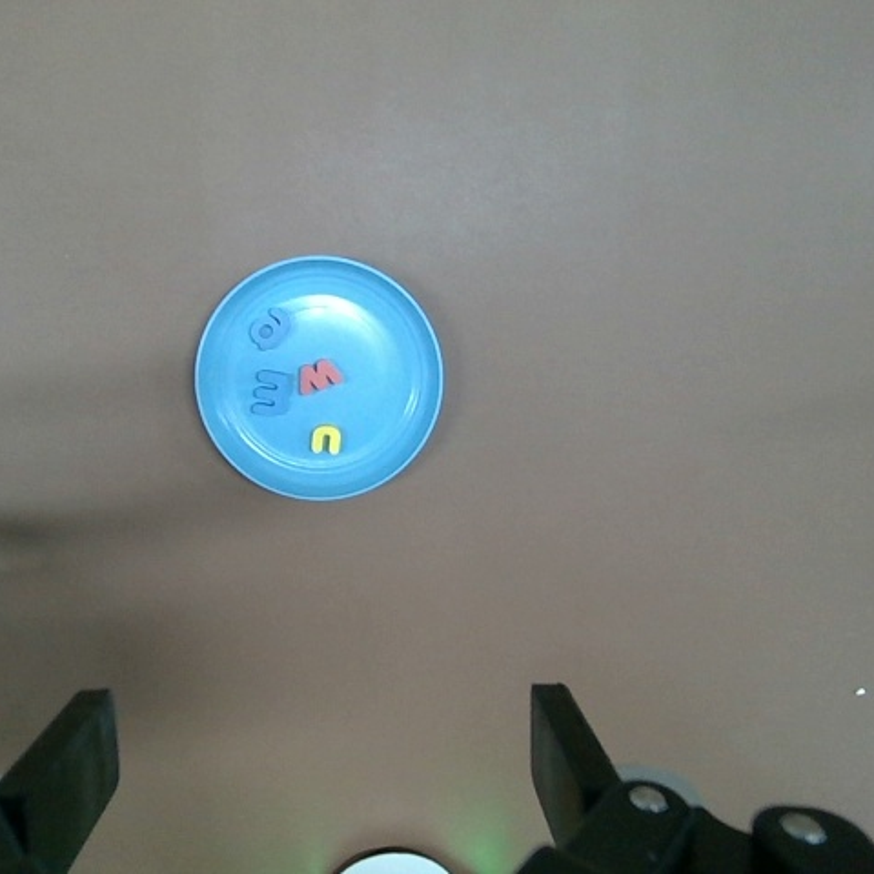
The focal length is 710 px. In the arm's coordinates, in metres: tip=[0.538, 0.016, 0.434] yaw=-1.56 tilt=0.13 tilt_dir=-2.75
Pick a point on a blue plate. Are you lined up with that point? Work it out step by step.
Blue plate: pixel (379, 348)
Spot straight below the gripper: (328, 392)
Offset right in the image ≈ 0.043 m
Offset up in the image ≈ 0.035 m
Image right, in the arm's axes = (cos(yaw), sin(yaw)) = (cos(-1.56), sin(-1.56)) = (0.011, -1.000)
Image up, in the arm's axes = (-sin(yaw), cos(yaw)) = (1.000, 0.011)
Move = offset right × image right + offset up × image up = 0.043 × (0.011, -1.000) + 0.035 × (1.000, 0.011) = (0.035, -0.043) m
New position = tip + move = (0.538, 0.016) + (0.035, -0.043) = (0.573, -0.027) m
Distance to move = √(0.035² + (-0.043)²) = 0.055 m
Lined up (within 0.02 m)? 0.055 ≥ 0.02, so no
